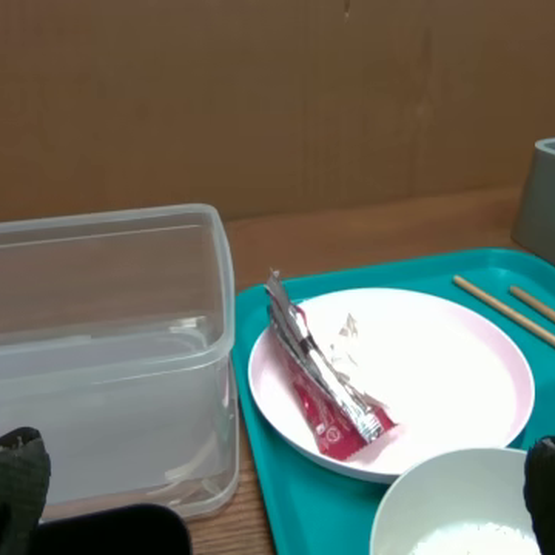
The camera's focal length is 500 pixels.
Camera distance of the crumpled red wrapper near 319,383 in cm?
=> Close to 30.3 cm.
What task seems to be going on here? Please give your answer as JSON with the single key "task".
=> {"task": "clearing the tray, possibly by moving the wrapper or dishes into the clear plastic container"}
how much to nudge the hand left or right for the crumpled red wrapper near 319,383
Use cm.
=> 1.8 cm right.
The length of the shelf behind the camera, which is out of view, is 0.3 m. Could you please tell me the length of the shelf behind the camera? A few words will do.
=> 0.3 m
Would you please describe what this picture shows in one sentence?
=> A teal tray on a wooden surface holds a pale plate with a crumpled red and silver wrapper, a white bowl and two thin sticks that look like chopsticks, with a clear plastic container to the left and part of a grey cup at the right edge.
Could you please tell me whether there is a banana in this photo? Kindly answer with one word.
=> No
